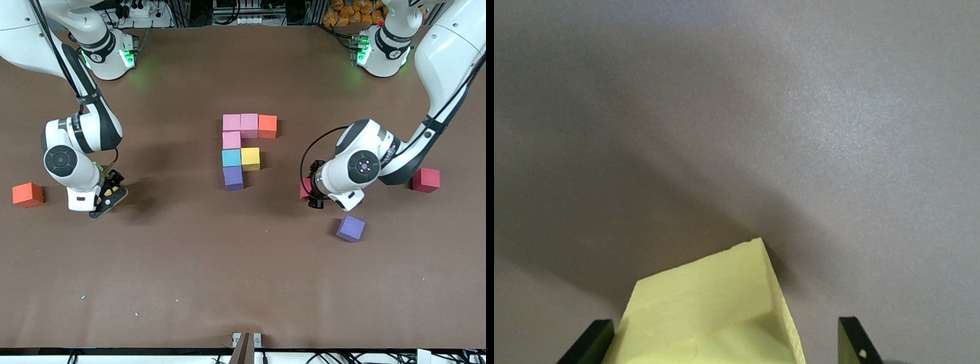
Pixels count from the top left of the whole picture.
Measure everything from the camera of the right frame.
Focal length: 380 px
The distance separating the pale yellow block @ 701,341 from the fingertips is 4 centimeters.
